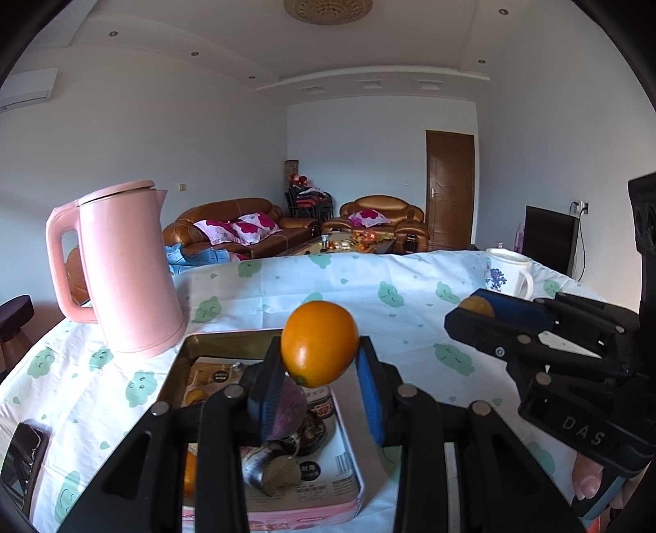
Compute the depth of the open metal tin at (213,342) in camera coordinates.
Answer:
264 millimeters.
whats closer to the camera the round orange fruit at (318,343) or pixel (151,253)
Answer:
The round orange fruit at (318,343).
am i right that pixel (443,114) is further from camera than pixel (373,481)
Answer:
Yes.
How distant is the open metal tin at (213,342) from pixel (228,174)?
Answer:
3485 millimeters.
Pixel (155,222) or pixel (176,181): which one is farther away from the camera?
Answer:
Pixel (176,181).
